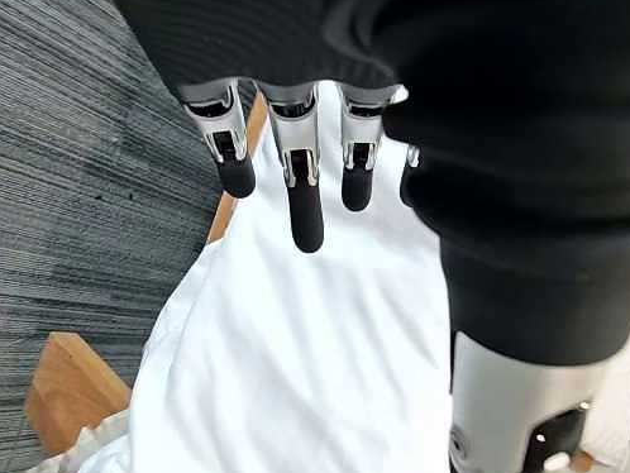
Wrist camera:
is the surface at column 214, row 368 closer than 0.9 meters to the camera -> yes
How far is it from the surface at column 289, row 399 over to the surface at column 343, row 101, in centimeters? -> 25 centimeters
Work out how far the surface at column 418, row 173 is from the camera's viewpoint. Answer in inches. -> 3 inches
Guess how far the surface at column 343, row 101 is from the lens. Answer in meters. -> 0.14 meters
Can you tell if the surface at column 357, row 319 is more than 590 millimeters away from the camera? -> no
